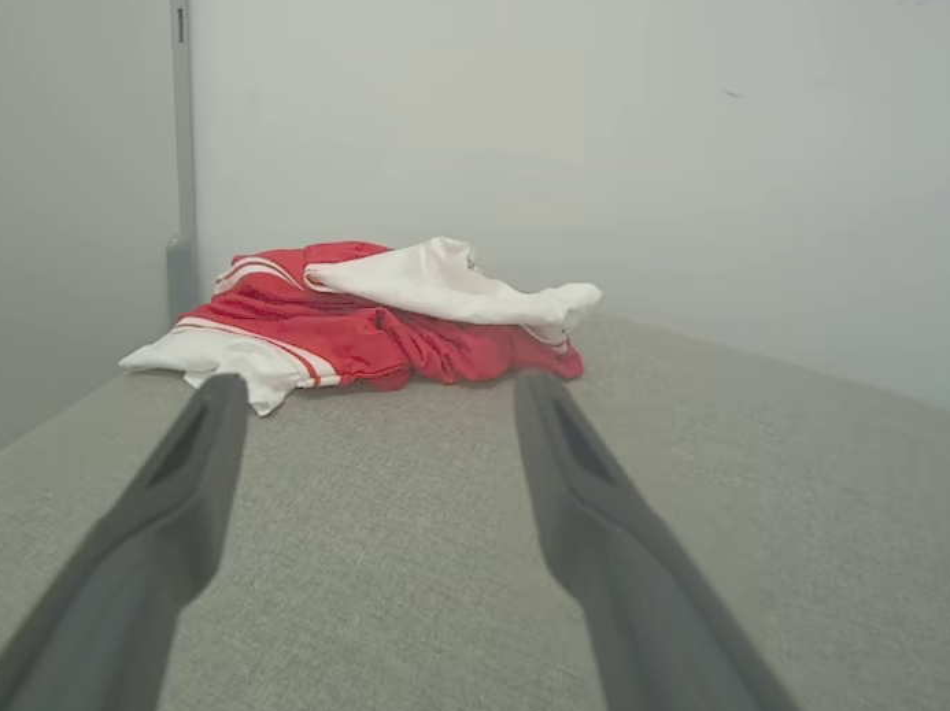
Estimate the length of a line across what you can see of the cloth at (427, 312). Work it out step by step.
Actual size: about 28.0 cm
Endpoints: (142, 347), (599, 292)
Apparent size = sqrt((599 - 142)^2 + (347 - 292)^2) = 460 px
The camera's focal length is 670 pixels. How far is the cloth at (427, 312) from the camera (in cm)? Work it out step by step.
Depth = focal length * actual size / apparent size = 670 * 28.0 / 460 = 40.8 cm
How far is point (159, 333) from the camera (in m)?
0.910
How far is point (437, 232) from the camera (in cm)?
75.6
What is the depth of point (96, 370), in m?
0.826
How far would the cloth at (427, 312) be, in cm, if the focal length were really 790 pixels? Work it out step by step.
Depth = focal length * actual size / apparent size = 790 * 28.0 / 460 = 48.1 cm
